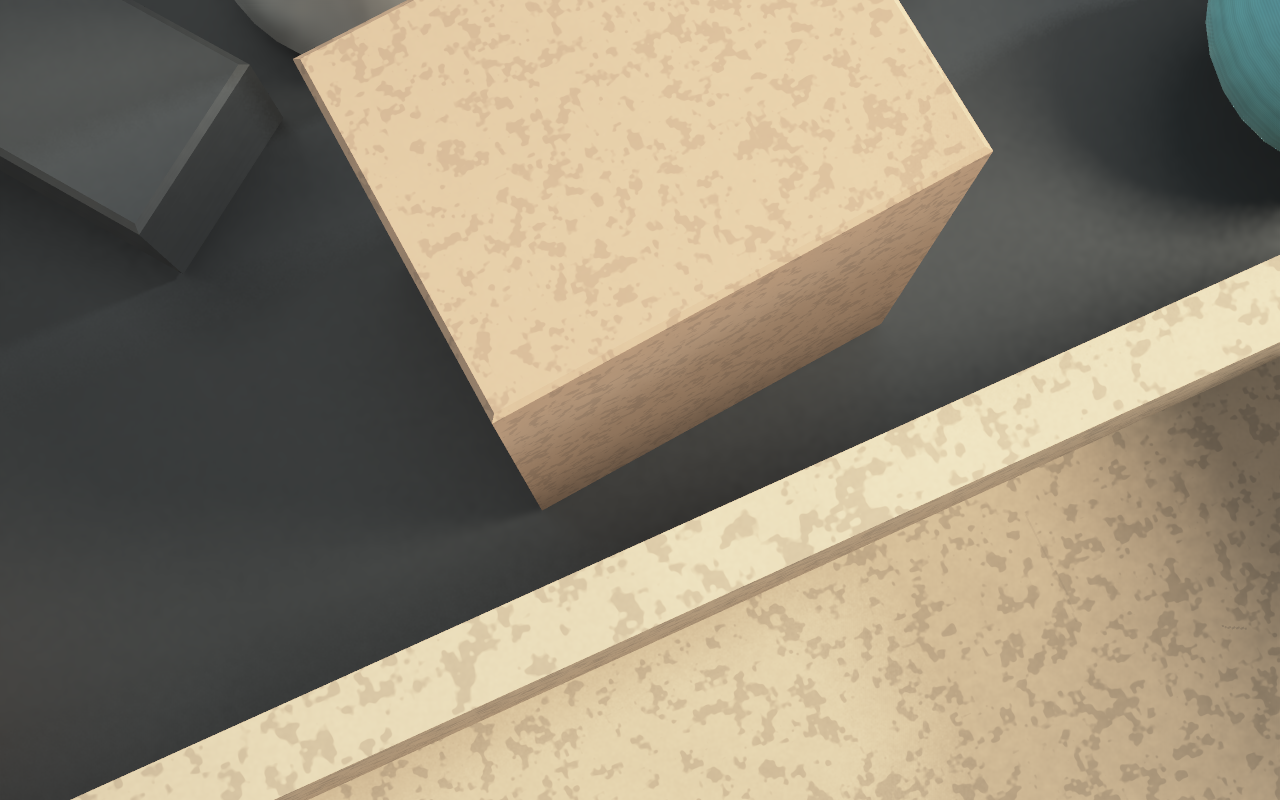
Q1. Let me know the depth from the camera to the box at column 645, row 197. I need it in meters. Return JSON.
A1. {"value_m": 0.185}

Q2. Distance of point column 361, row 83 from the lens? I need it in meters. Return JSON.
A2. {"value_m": 0.188}

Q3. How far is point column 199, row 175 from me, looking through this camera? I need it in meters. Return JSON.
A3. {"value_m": 0.262}

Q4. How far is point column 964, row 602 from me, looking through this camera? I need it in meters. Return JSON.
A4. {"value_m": 0.264}

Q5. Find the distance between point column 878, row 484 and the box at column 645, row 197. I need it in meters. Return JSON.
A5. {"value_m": 0.047}

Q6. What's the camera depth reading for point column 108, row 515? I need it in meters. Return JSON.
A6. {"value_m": 0.270}

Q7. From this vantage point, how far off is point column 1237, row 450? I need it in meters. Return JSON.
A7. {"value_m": 0.269}

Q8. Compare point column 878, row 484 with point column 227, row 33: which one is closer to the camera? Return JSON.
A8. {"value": "point column 878, row 484"}

